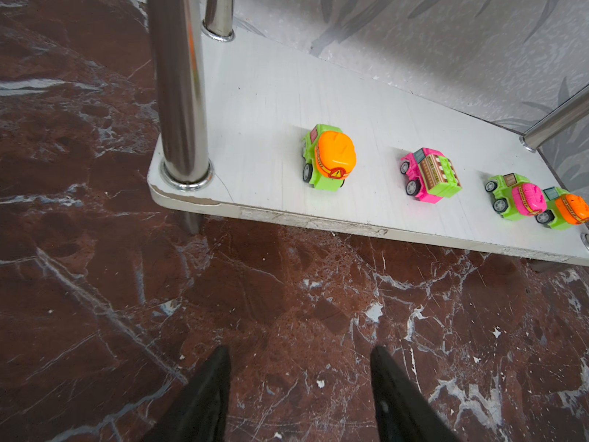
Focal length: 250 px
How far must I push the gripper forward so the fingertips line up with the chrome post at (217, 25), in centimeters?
Still 21.5 centimeters.
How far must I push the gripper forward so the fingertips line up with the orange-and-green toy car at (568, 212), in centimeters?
Still 17.4 centimeters.
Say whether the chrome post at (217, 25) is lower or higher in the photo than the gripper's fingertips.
The chrome post at (217, 25) is higher in the photo.
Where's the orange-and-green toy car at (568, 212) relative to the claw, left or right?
Right for the orange-and-green toy car at (568, 212).
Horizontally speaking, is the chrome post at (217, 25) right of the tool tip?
nope
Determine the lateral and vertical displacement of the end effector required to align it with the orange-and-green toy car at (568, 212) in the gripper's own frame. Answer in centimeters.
Move the gripper 28.5 centimeters to the right and 2.4 centimeters down.
